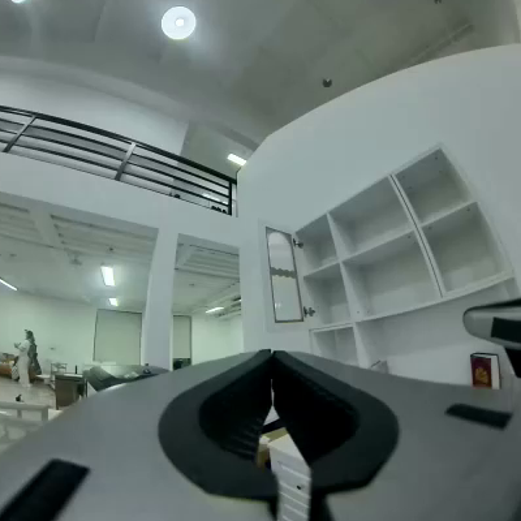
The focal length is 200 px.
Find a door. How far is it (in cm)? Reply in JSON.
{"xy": [281, 271], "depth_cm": 112.3}
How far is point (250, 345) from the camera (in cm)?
191.6
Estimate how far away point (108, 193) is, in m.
1.65
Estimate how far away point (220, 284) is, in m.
4.57
